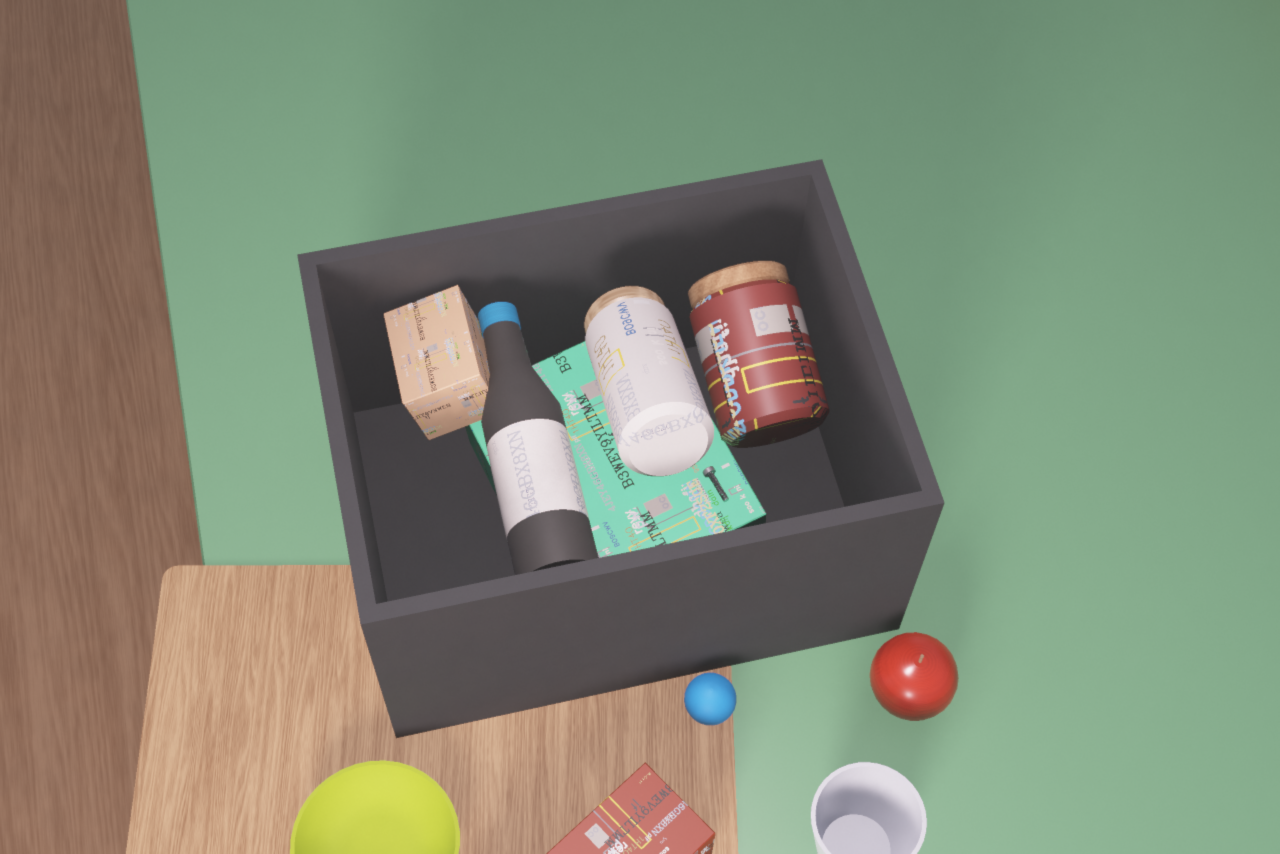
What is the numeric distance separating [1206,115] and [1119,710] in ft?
1.991

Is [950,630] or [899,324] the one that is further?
[899,324]

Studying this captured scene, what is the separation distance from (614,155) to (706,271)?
0.249m

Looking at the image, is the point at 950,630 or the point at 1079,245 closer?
the point at 950,630

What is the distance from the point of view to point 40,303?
2.308 meters

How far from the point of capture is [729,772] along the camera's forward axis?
1341 mm

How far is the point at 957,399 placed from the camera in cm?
150.5

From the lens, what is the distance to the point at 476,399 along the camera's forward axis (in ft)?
4.310

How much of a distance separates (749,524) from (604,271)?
0.779ft

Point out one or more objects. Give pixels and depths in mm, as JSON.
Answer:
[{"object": "bottle", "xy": [530, 454], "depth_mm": 1257}, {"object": "jar", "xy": [756, 355], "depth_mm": 1294}]

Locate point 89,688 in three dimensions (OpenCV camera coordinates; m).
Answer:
(-0.635, 0.302, 2.050)

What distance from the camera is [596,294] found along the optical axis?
141.7 cm

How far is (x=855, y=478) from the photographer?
1.393 m

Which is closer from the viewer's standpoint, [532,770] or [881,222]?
[532,770]

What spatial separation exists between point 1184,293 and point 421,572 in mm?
708

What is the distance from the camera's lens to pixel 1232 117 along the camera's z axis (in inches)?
65.32

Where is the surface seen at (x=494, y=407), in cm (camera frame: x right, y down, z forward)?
(-10.5, -1.4, 128.5)

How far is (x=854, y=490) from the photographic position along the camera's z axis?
140.4cm
